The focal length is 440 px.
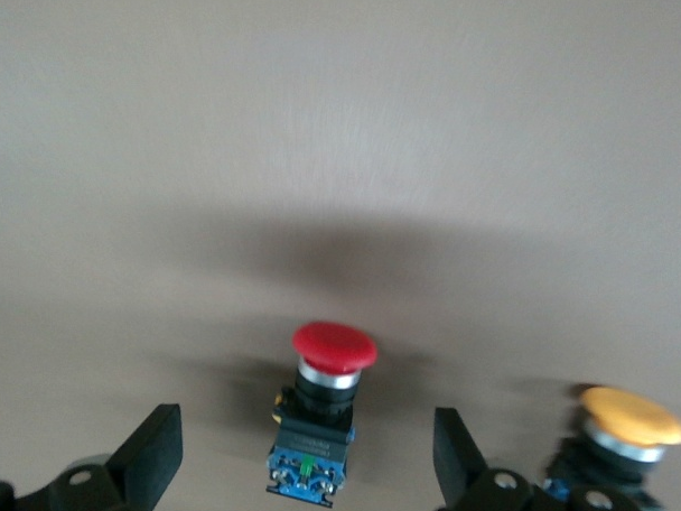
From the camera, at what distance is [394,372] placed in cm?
21.7

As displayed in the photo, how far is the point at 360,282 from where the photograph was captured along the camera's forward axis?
21.2 cm

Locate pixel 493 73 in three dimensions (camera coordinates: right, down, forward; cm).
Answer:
(6.9, -8.2, 19.5)

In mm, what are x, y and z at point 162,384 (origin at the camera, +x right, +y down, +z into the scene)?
(-93, 68, 226)

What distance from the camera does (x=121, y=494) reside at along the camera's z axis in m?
0.11

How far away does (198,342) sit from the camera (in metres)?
0.22

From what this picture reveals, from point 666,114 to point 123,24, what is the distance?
0.826ft

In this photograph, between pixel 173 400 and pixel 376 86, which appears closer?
pixel 376 86

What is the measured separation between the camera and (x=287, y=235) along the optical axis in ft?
0.69

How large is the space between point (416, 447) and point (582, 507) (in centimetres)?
13.6

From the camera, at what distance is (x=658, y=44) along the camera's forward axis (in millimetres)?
189

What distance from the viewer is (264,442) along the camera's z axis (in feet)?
0.74

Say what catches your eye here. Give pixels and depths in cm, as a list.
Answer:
- red-capped button [323, 408]: 19.3 cm
- orange-yellow capped button [624, 426]: 18.7 cm

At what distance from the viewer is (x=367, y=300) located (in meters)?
0.21

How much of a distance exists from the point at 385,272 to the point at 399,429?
8.2 cm

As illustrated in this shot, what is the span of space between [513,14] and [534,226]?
95 millimetres

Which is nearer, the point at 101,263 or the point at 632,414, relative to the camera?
the point at 632,414
